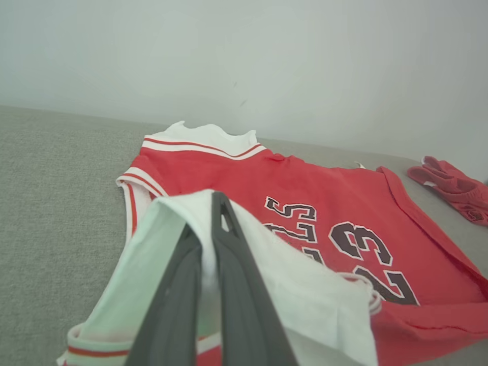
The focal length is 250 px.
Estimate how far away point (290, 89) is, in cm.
55.7
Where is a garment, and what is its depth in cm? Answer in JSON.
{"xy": [467, 194], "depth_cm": 39.6}
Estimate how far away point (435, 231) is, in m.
0.332
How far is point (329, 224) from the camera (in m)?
0.286
